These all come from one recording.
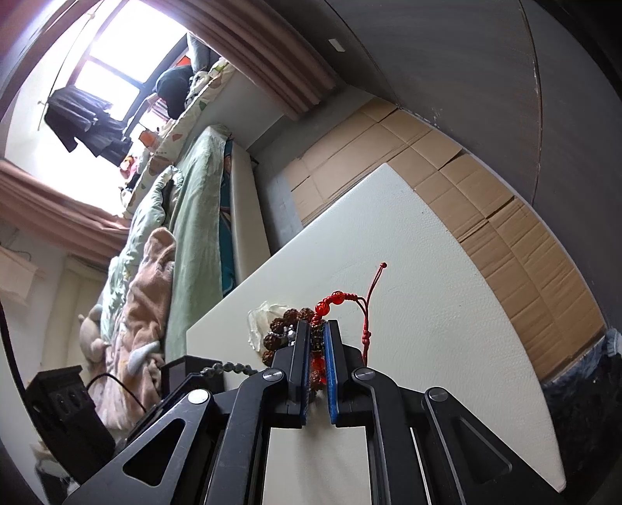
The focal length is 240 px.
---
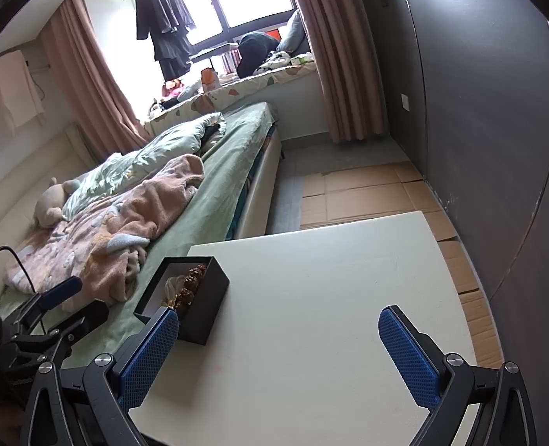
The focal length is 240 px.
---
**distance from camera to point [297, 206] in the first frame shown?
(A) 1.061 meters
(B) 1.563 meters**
A

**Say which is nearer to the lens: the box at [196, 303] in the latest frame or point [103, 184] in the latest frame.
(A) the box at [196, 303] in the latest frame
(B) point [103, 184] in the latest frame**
A

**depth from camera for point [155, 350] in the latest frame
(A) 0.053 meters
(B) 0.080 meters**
B

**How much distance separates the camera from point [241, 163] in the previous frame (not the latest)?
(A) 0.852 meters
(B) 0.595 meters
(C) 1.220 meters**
C

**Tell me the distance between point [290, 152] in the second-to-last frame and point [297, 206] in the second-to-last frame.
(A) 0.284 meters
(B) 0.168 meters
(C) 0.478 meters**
C

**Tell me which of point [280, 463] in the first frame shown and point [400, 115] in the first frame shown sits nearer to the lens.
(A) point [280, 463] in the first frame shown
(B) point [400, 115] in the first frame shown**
A

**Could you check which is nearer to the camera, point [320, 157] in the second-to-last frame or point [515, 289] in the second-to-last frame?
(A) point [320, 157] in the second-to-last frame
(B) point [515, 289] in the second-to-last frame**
B

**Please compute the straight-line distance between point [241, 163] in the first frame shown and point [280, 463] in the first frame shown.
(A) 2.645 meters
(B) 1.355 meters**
B

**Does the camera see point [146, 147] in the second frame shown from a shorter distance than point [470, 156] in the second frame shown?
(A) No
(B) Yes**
A

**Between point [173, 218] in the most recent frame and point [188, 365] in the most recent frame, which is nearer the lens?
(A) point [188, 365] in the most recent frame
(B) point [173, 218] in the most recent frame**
A

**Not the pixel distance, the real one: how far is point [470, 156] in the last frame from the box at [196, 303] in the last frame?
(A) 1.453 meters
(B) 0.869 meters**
B

